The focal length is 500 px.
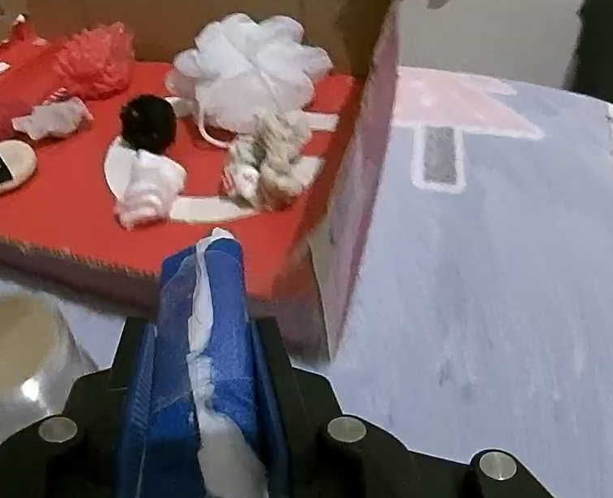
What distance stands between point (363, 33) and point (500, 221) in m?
0.181

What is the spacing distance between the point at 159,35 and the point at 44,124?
148mm

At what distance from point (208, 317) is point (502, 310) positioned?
0.151 metres

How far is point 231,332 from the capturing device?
109mm

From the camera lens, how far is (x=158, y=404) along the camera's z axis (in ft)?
0.310

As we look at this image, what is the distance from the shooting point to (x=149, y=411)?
9.3cm

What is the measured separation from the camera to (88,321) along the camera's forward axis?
20.6 cm

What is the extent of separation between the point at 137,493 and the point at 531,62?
4.388ft

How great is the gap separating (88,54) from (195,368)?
31.3 centimetres

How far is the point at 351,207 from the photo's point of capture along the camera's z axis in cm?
18.2

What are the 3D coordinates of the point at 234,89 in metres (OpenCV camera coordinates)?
(-0.041, -0.094, 0.284)

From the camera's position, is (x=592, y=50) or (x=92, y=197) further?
(x=592, y=50)

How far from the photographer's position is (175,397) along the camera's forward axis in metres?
0.095

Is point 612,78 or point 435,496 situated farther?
point 612,78

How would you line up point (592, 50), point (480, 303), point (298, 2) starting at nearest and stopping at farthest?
point (480, 303) < point (298, 2) < point (592, 50)

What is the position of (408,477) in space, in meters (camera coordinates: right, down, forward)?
(0.017, 0.034, 0.070)

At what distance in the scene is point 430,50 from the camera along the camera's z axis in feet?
3.927

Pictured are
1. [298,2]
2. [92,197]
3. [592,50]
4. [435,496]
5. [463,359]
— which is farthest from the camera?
[592,50]

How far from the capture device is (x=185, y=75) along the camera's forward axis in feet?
0.981

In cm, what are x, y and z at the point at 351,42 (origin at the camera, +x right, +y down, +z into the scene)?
(3.8, -15.3, 35.5)

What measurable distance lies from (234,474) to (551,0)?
4.249 ft

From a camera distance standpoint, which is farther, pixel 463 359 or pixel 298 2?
pixel 298 2

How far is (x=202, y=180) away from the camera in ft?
0.912
